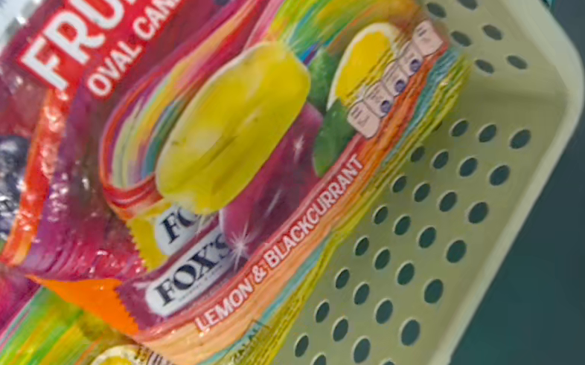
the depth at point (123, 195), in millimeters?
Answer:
Its depth is about 131 mm.
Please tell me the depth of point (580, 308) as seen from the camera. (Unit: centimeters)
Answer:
Depth: 31.6 cm.
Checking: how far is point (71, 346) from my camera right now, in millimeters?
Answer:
Point (71, 346) sits about 158 mm away.
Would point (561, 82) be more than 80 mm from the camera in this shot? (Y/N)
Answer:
Y.
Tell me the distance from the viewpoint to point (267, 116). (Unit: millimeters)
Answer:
Approximately 147 mm.
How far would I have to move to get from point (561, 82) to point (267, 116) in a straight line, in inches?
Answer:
About 4.3 in apart.
